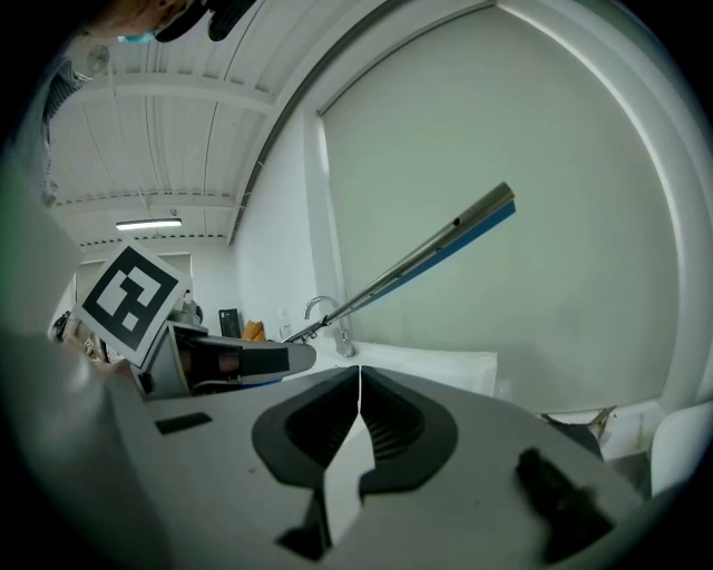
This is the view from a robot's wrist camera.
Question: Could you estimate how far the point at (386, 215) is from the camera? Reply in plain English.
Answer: Measured from the camera, the point at (386, 215) is 78.2 cm away.

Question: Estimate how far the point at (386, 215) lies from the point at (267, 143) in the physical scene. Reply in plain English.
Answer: The distance from the point at (267, 143) to the point at (386, 215) is 187.0 cm.

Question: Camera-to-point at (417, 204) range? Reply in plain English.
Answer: The distance from the camera to the point at (417, 204) is 66.6 cm.

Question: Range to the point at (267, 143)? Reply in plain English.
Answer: The point at (267, 143) sits 145.8 cm from the camera.

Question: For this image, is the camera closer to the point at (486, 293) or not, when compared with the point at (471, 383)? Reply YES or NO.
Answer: NO

